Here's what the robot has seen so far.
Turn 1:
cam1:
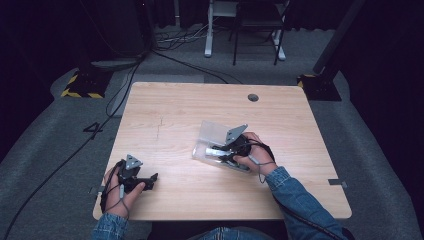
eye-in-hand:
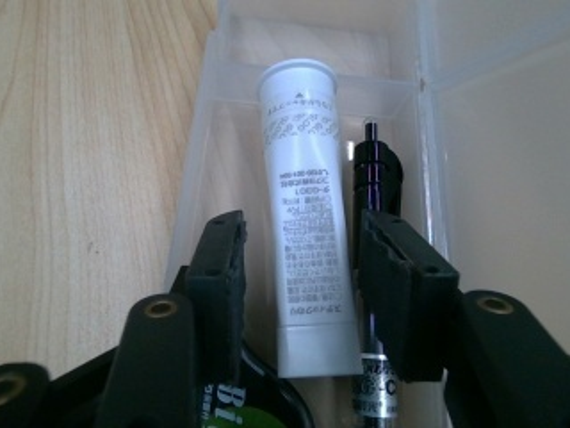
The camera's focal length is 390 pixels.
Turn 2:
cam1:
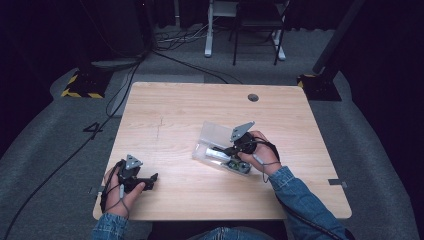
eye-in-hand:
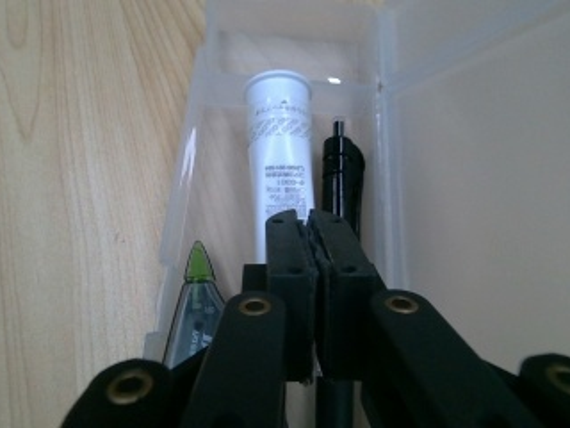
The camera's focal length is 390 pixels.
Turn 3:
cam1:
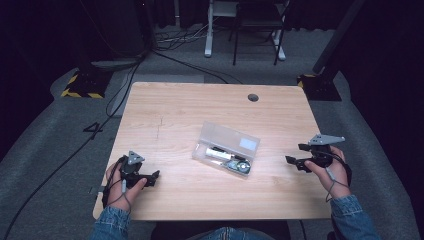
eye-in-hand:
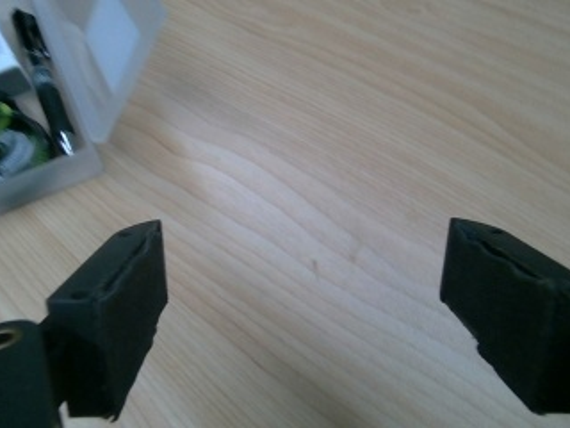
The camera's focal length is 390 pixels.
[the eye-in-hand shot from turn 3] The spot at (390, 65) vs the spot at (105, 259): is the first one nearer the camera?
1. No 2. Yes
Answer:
1
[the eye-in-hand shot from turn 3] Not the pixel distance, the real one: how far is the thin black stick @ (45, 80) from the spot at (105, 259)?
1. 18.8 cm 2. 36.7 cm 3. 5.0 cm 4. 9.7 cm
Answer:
1
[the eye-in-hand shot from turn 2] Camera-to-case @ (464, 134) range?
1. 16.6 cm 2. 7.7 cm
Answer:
1
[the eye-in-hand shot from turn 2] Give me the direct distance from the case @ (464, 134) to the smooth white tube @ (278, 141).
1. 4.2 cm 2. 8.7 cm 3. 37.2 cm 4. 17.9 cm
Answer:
2
